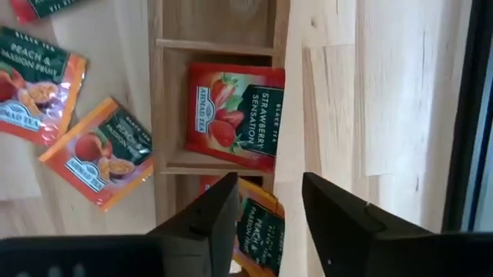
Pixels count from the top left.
<question>My fingers vs the red strawberry sachet at (235, 115): how far apart, left to right? A rough figure will do.</question>
<answer>2 cm to the left</answer>
<question>what's the forward distance to the orange tea sachet at (258, 223) from the fingertips along the approach axis
A rough figure will do.</question>
<answer>About 4 cm</answer>
<question>what's the in-plane offset to the orange tea sachet at (258, 223) from the tool tip's line
A rough figure will do.</question>
<answer>1 cm to the left, 5 cm down</answer>
<question>Suppose you drive the end effector forward by 3.8 cm. Would you still come up short of the red strawberry sachet at (235, 115)?</question>
<answer>Yep</answer>
<question>In the gripper's own coordinates, how far up or down is the red strawberry sachet at (235, 115) from its approach axis? A rough figure will do.</question>
<answer>1 cm up</answer>
